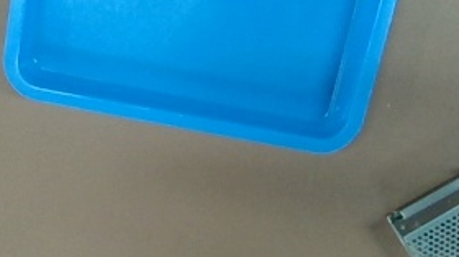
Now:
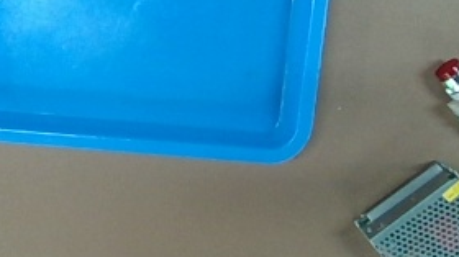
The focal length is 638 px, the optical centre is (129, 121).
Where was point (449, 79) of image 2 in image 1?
out of view
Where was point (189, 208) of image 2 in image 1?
[228, 188]
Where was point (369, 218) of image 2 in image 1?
[402, 215]
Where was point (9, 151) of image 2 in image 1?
[55, 113]
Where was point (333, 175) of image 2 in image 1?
[373, 171]
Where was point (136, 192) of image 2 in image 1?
[178, 167]
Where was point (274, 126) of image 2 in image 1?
[323, 116]
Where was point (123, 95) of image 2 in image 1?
[178, 70]
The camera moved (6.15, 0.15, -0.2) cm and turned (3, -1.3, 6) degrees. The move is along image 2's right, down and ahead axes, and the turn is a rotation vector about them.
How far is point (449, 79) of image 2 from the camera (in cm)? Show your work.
Same point in image 1: out of view, so can't triangulate
Estimated depth ≈ 56.9 cm
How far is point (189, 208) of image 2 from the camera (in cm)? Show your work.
Same point in image 1: (228, 188)
Lens distortion: small
Corrected for the turn = (228, 188) rotated by (-3, 1.3, -6) degrees = (252, 211)
Parallax in x = 252 - 189 = 63 px
Pixels from centre = 252 - 129 = 123 px
Depth = (focal length · move right - pixels from centre · move ahead) / parallax = (638 · 6.15 - 123 · (-0.2)) / 63 = (3923.7 - (-24.6)) / 63 = 3948.3 / 63 = 62.7 cm
